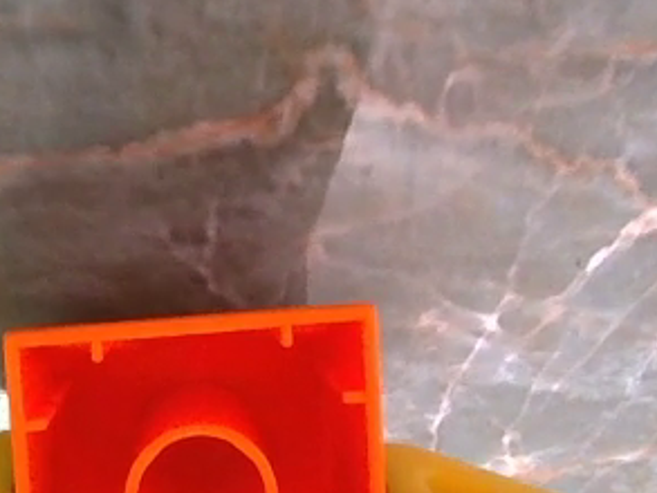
Input: The surface at x=579, y=225: less than 4 cm from camera? (Y/N)
Output: N.
Input: Find the depth of the surface at x=409, y=59. Reply in plain English.
Output: Roughly 7.8 cm.
Input: How far are the surface at x=16, y=308 and the surface at x=90, y=196 from each other? Reply in plain English.
Output: Roughly 1.6 cm in a straight line.
Input: How much distance separates the camera from the surface at x=16, y=308? Reply in plain English.
Output: It's 8.5 cm away.
